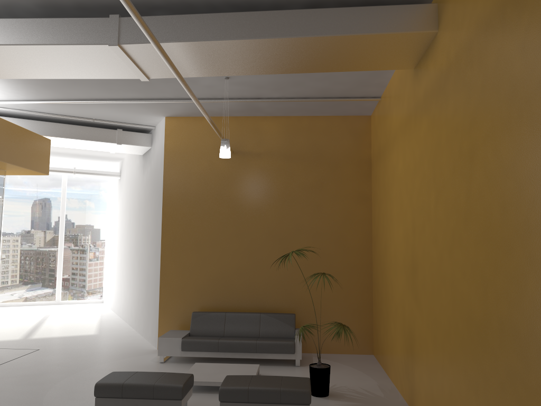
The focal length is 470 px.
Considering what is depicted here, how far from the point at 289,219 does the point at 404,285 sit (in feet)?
10.7

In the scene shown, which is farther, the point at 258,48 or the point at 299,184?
the point at 299,184

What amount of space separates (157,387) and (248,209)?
14.3ft

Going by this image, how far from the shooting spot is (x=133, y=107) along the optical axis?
8662 mm

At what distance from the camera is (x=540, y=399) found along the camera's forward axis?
8.71 ft

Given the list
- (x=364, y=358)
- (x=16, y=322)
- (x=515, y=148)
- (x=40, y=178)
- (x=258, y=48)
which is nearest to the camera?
(x=515, y=148)

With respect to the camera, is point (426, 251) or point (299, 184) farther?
point (299, 184)

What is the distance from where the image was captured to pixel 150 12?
517 centimetres

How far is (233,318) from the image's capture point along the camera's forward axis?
27.7 feet

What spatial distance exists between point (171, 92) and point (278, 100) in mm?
1803

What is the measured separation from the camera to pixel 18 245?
1506 cm

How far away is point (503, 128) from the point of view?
3147 millimetres

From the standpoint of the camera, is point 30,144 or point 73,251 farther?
point 73,251

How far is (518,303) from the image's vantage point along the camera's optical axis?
2.93 metres

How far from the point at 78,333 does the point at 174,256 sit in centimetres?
332

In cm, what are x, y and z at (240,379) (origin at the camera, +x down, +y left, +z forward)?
(204, 35, 540)

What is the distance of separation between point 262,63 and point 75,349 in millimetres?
6550

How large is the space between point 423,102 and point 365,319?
188 inches

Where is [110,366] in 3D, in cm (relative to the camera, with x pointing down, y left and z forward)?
(264, 259, 757)

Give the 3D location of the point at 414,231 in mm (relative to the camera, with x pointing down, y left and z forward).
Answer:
(343, -1716, 5584)

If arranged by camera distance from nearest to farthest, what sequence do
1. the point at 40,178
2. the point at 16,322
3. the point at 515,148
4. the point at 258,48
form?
the point at 515,148 < the point at 258,48 < the point at 16,322 < the point at 40,178

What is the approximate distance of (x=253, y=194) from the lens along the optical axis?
9032 mm

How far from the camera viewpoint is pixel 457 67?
4.09 meters
